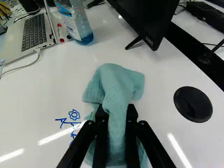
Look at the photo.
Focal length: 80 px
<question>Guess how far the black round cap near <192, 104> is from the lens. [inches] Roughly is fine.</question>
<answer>Roughly 8 inches.</answer>
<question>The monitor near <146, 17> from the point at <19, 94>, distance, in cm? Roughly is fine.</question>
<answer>The distance is about 41 centimetres.</answer>
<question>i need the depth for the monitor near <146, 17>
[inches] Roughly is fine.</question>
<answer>Close to 8 inches.</answer>
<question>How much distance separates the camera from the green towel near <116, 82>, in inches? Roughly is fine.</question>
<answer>It's 5 inches away.</answer>
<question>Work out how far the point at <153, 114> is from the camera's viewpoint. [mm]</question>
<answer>It's roughly 196 millimetres from the lens.</answer>
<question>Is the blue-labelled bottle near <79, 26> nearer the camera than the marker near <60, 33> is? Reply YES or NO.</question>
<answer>YES.</answer>
